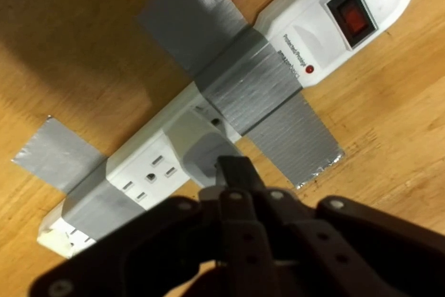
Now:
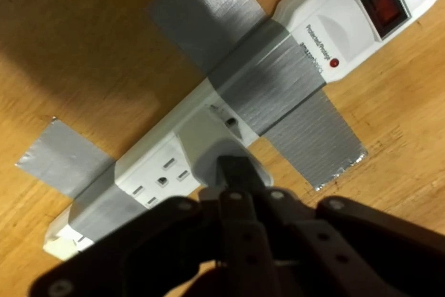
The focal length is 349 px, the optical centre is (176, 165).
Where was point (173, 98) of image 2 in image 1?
[162, 99]
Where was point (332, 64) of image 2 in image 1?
[308, 70]
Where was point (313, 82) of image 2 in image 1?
[291, 86]
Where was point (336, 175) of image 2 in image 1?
[315, 174]
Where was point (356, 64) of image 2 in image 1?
[330, 71]
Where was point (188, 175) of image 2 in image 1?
[176, 172]
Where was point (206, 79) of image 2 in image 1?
[192, 82]
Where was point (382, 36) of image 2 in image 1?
[353, 46]
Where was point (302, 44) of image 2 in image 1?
[279, 51]
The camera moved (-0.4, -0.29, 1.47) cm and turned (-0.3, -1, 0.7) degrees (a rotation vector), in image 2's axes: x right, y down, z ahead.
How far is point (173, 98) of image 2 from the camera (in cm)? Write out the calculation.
Match in image 1: (162, 99)
Lens distortion: small
Without the rotation = (162, 99) rotated by (0.3, 1, -0.7) degrees = (167, 97)
Disparity in x = 167 − 173 = -6 px, too small to triangulate
Depth ≈ 22.0 cm
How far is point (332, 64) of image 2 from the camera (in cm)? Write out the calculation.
Match in image 1: (308, 70)
Lens distortion: small
Without the rotation = (308, 70) rotated by (0.3, 1, -0.7) degrees = (314, 66)
Disparity in x = 314 − 332 = -18 px
Pixels from centre = 314 − 176 = 138 px
Depth = (focal length × move right − pixels from centre × move ahead) / disparity = (349 × (-0.4) − 138 × 1.47) / (-18) = (-139.6 − 202.86) / (-18) = -342.46 / (-18) = 19.0 cm
